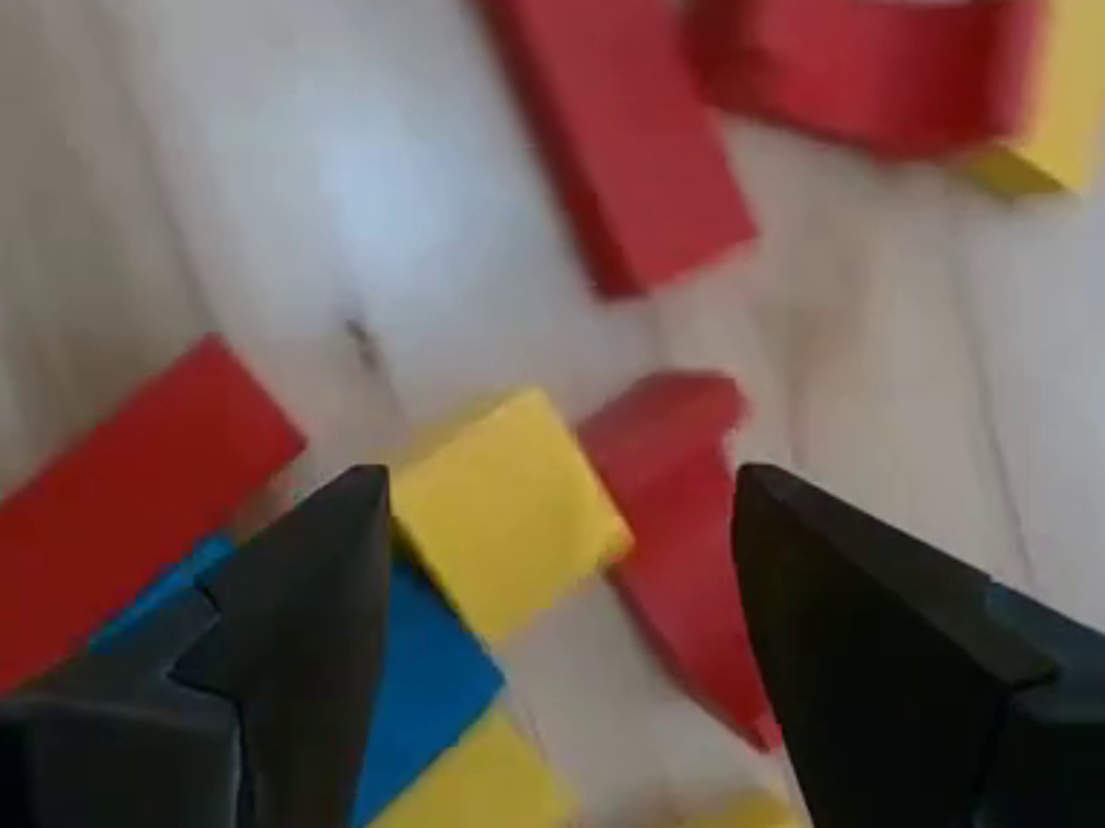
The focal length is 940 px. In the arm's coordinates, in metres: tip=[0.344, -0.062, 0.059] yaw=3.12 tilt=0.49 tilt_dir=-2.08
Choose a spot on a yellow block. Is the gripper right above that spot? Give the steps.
Yellow block: at (503, 512)
Spot straight below the gripper: (475, 480)
Offset right in the image ≈ 0.004 m
Offset up in the image ≈ -0.005 m
Image right, in the arm's axes = (cos(yaw), sin(yaw)) = (cos(3.12), sin(3.12)) = (-1.000, 0.022)
Image up, in the arm's axes = (-sin(yaw), cos(yaw)) = (-0.022, -1.000)
Move = offset right × image right + offset up × image up = 0.004 × (-1.000, 0.022) + (-0.005) × (-0.022, -1.000) = (-0.004, 0.005) m
New position = tip + move = (0.344, -0.062) + (-0.004, 0.005) = (0.340, -0.057) m
Length of the move = √((-0.004)² + 0.005²) = 0.006 m
Lined up (within 0.02 m)? 0.006 < 0.02, so yes
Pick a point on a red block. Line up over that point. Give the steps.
Red block: at (685, 546)
Spot straight below the gripper: (475, 480)
Offset right in the image ≈ 0.044 m
Offset up in the image ≈ -0.014 m
Image right, in the arm's axes = (cos(yaw), sin(yaw)) = (cos(3.12), sin(3.12)) = (-1.000, 0.022)
Image up, in the arm's axes = (-sin(yaw), cos(yaw)) = (-0.022, -1.000)
Move = offset right × image right + offset up × image up = 0.044 × (-1.000, 0.022) + (-0.014) × (-0.022, -1.000) = (-0.044, 0.015) m
New position = tip + move = (0.344, -0.062) + (-0.044, 0.015) = (0.300, -0.047) m
Length of the move = √((-0.044)² + 0.015²) = 0.046 m
Lined up before the move (within 0.02 m)? 0.046 ≥ 0.02, so no
